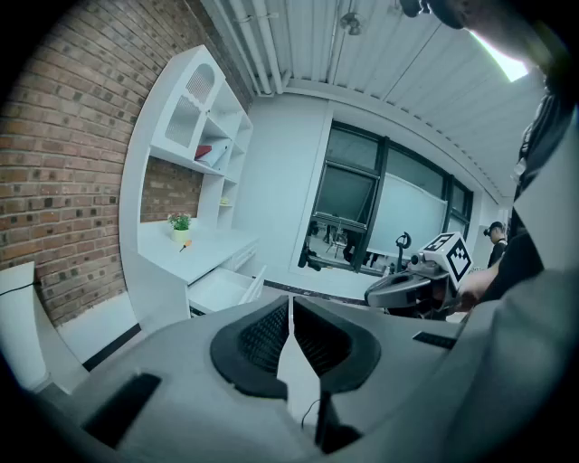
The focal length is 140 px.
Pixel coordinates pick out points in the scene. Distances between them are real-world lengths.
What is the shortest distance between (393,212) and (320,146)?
4.792ft

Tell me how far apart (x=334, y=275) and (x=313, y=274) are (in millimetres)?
302

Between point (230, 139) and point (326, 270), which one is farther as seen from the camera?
point (326, 270)

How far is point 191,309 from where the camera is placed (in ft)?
1.609

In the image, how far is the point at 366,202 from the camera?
75.50 inches

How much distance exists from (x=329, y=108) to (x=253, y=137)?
43.32 inches

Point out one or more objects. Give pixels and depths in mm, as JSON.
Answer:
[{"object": "drawer", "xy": [222, 288], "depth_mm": 739}]

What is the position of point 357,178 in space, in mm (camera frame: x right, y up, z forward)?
(1034, 763, 1863)

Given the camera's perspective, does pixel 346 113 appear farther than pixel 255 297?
Yes

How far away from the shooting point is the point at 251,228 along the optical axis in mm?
1701

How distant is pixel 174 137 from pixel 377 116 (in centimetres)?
228.5

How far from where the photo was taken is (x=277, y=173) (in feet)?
5.250

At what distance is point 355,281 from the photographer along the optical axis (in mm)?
1737

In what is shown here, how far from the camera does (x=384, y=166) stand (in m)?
1.703

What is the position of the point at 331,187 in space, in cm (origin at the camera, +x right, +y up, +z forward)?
(62.3, 61.0, 190.7)

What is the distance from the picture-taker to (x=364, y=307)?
5.426ft

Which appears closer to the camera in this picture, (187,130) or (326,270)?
(187,130)

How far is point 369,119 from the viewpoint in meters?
1.487
